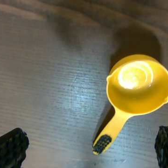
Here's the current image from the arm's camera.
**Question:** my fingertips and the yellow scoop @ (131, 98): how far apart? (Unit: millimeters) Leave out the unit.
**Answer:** 100

